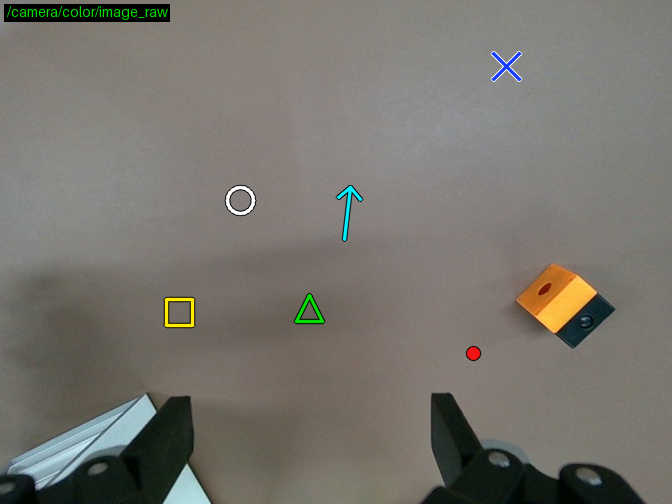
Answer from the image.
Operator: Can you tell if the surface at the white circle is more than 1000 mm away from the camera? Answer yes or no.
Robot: no
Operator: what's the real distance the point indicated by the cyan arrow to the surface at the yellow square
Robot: approx. 325 mm
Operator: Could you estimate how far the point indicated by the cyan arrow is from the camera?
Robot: approx. 565 mm
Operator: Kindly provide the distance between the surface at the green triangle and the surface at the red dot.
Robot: approx. 250 mm
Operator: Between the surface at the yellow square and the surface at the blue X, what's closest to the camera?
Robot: the surface at the blue X
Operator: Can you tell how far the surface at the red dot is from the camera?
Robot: approx. 596 mm
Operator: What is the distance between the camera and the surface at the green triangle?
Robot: approx. 604 mm
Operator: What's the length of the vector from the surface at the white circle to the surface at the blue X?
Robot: approx. 396 mm
